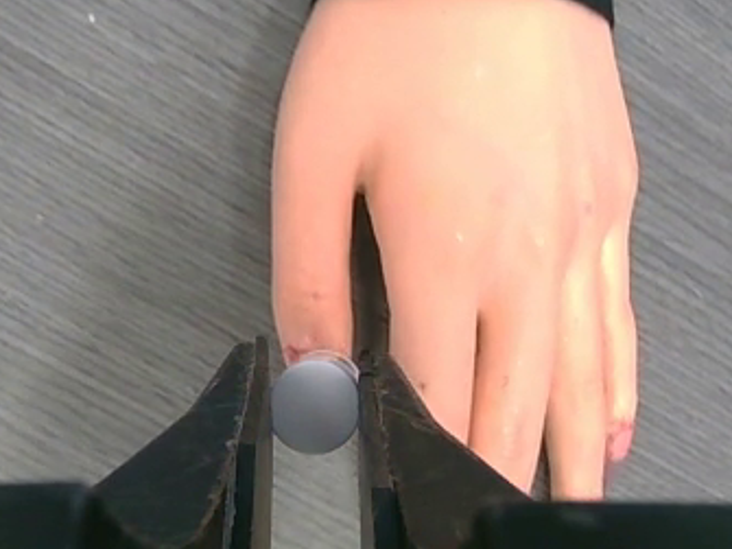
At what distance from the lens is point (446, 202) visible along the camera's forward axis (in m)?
0.175

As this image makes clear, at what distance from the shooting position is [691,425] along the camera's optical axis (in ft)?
0.758

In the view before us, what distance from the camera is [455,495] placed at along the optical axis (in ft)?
0.280

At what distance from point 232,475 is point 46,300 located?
0.120 metres

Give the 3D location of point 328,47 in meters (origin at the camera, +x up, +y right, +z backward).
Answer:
(0.047, -0.008, -0.178)

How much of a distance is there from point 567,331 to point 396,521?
0.121 metres

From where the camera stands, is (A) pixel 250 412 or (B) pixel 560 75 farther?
(B) pixel 560 75

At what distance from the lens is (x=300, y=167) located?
7.00 inches

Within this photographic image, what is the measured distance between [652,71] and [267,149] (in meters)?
0.107

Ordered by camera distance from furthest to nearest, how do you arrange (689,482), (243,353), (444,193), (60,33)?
1. (689,482)
2. (60,33)
3. (444,193)
4. (243,353)

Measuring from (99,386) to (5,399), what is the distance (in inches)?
0.82

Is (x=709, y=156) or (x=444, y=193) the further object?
(x=709, y=156)

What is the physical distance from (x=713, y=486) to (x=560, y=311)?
0.270ft

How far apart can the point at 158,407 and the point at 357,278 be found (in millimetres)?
56

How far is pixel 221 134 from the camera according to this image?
0.671 ft

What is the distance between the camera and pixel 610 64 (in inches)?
7.70

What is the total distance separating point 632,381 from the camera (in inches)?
8.27

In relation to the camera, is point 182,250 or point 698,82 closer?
point 182,250

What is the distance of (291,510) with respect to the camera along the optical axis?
204 millimetres

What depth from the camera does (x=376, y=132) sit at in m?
0.175

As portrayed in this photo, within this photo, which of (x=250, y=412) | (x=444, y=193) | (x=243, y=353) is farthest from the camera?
(x=444, y=193)

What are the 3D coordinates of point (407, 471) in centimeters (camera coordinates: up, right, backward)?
(-2.1, 0.4, -9.2)

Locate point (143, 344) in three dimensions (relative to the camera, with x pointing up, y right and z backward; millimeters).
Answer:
(-16, -52, -198)
